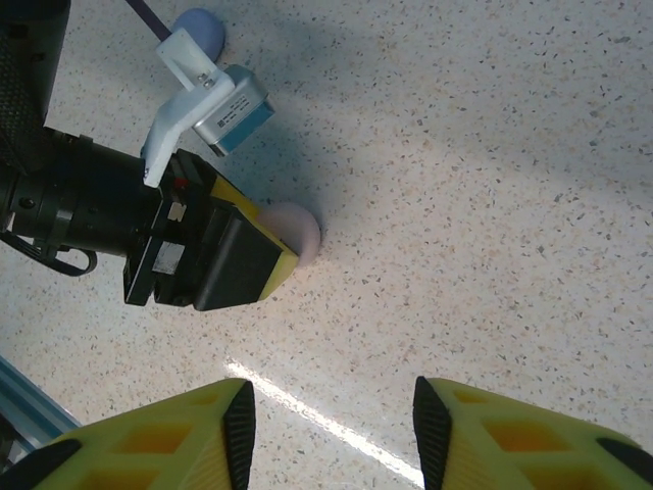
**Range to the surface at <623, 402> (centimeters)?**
21.6 centimeters

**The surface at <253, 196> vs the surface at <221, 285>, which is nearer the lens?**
The surface at <221, 285>

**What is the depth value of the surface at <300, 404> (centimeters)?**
28.6 centimeters

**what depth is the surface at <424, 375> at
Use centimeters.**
25.6 centimeters

